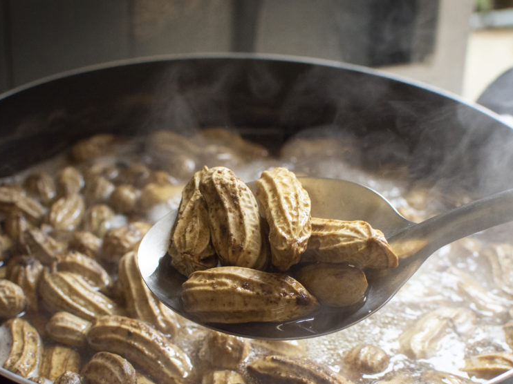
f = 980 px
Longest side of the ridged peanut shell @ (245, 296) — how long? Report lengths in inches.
1.6in
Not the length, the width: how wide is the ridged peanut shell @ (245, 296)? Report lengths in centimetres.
1.6cm
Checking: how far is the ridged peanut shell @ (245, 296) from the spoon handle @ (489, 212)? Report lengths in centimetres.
8.1cm
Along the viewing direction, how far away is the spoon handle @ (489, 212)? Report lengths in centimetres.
30.5cm
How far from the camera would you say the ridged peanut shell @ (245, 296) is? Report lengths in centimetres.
29.2cm
